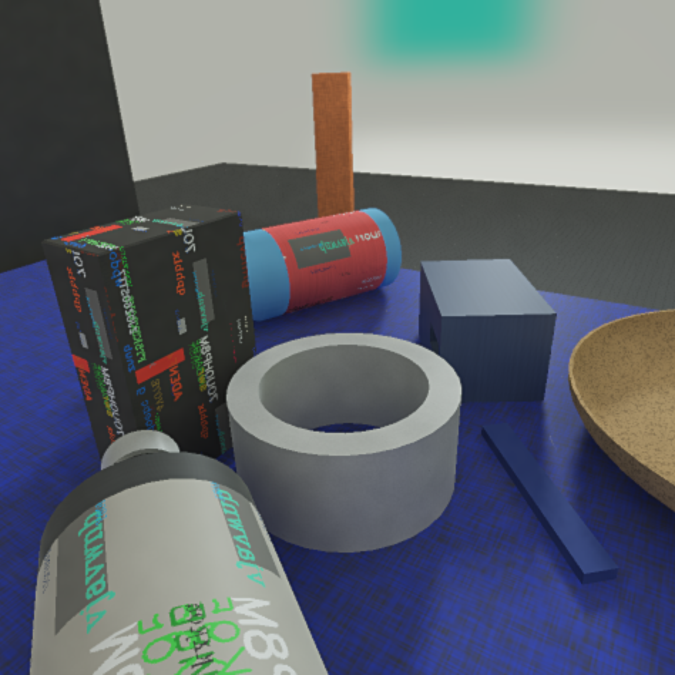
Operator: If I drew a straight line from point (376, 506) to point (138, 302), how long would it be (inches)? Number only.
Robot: 4.8
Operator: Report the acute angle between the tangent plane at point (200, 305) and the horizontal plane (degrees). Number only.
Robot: 90
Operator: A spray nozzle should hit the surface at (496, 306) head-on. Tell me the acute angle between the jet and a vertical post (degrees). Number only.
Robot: 0
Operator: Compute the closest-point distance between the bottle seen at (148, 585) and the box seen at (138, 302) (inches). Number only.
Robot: 0.5
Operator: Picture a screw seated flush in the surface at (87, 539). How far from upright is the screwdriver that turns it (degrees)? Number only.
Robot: 26
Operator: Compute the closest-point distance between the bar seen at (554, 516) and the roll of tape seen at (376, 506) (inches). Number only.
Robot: 0.9
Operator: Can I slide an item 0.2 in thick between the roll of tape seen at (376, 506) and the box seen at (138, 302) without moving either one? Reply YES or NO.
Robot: YES
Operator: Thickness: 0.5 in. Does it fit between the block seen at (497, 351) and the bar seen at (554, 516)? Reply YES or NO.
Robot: YES
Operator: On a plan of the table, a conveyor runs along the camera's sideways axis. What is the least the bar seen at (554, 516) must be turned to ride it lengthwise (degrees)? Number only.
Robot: 81
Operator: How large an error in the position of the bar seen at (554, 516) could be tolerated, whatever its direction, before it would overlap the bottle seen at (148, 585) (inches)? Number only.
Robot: 4.3
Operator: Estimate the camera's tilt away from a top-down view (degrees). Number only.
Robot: 64
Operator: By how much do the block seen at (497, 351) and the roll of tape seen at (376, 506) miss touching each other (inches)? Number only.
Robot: 1.0
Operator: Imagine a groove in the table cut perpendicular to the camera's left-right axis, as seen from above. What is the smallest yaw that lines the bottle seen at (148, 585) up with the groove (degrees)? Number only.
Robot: 22
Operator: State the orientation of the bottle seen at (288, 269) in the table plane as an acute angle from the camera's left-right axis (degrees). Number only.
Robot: 33
